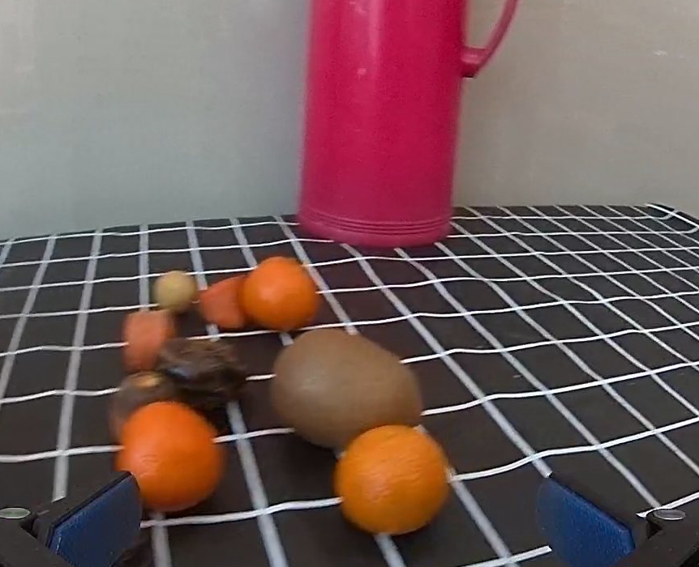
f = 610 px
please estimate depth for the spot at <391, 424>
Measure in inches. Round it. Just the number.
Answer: 9
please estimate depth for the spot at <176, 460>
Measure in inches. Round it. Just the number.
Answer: 8
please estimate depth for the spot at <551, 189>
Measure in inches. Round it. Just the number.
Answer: 26
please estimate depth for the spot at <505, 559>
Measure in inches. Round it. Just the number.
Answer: 8
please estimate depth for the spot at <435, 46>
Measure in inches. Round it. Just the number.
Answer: 18
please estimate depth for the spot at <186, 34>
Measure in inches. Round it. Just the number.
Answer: 19
